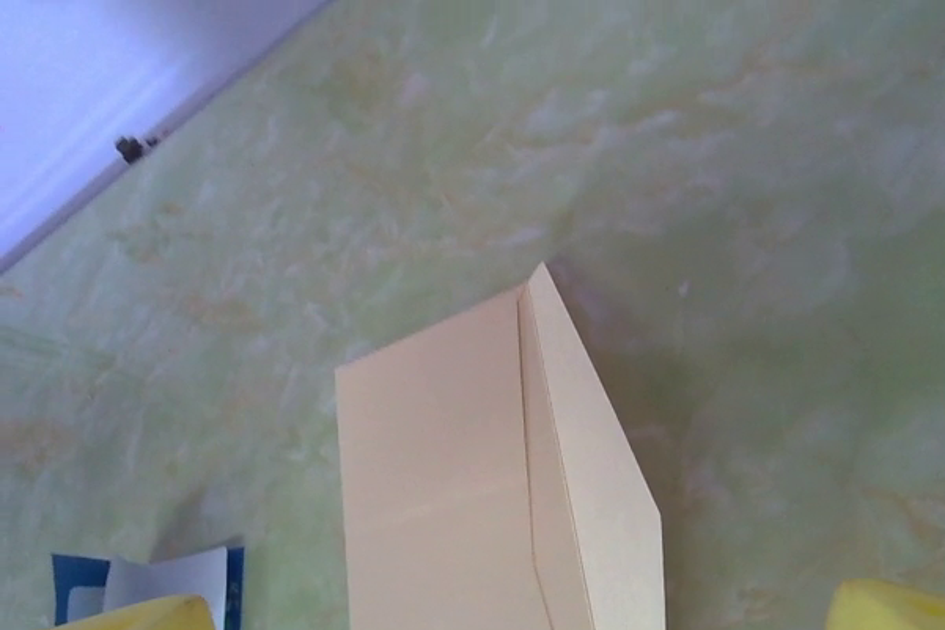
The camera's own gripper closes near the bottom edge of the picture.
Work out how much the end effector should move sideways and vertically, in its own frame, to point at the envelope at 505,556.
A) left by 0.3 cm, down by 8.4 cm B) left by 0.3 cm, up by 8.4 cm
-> A) left by 0.3 cm, down by 8.4 cm
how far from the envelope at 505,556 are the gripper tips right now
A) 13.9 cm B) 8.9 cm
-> A) 13.9 cm
